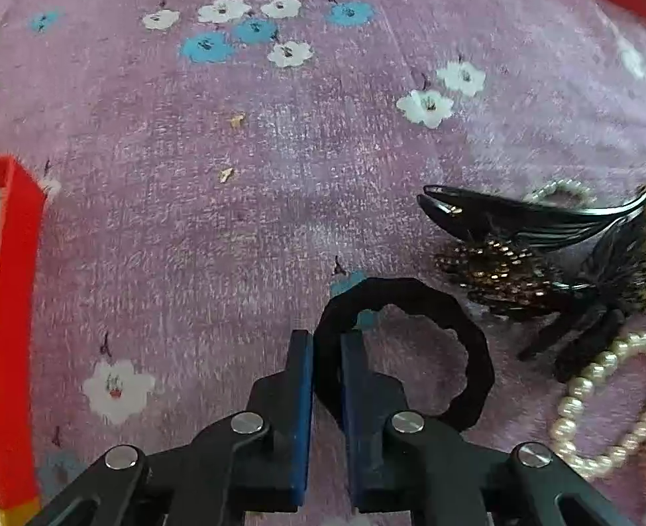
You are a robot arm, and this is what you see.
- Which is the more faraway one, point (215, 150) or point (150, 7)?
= point (150, 7)
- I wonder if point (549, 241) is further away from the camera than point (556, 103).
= No.
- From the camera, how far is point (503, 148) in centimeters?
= 16.8
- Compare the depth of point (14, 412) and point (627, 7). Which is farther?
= point (627, 7)
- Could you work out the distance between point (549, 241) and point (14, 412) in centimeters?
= 19.1
